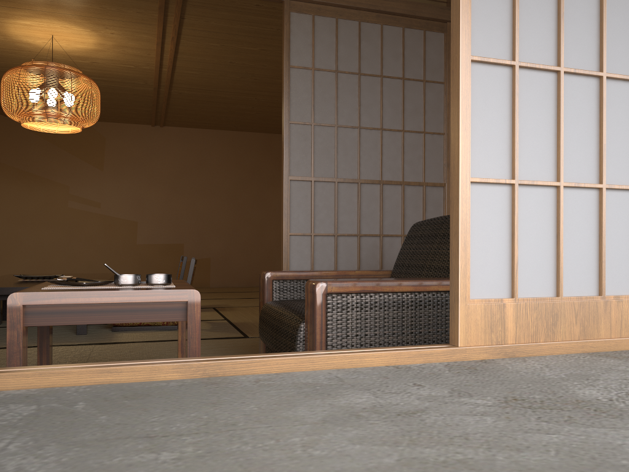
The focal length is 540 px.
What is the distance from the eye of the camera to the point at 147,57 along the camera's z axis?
17.6 ft

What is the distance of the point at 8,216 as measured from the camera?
7757 mm

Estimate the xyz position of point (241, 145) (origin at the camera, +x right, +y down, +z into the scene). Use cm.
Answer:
(-118, -162, 875)

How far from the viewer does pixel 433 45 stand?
180 inches

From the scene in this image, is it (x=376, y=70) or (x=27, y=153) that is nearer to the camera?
(x=376, y=70)

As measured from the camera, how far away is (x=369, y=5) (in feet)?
9.74

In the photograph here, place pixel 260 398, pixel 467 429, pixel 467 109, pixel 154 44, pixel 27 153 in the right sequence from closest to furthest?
pixel 467 429, pixel 260 398, pixel 467 109, pixel 154 44, pixel 27 153

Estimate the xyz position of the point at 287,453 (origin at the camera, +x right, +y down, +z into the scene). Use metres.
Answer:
(-0.03, 0.26, 0.68)

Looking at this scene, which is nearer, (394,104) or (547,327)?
(547,327)

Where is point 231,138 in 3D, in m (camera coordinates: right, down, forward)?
(-1.33, -1.73, 8.71)

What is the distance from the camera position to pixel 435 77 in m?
4.32

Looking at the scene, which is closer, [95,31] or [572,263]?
[572,263]

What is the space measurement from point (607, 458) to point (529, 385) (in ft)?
1.18

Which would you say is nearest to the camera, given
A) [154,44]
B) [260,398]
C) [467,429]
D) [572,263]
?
[467,429]

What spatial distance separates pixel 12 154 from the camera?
7773 mm

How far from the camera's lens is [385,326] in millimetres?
1748

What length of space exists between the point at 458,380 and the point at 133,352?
2.63 metres

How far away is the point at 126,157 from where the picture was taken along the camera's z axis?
8229 millimetres

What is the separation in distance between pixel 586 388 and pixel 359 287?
2.66 feet

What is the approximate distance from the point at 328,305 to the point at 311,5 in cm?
191

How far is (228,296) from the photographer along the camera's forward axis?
23.2 feet

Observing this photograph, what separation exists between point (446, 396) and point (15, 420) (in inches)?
27.0

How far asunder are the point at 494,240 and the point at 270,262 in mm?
5797
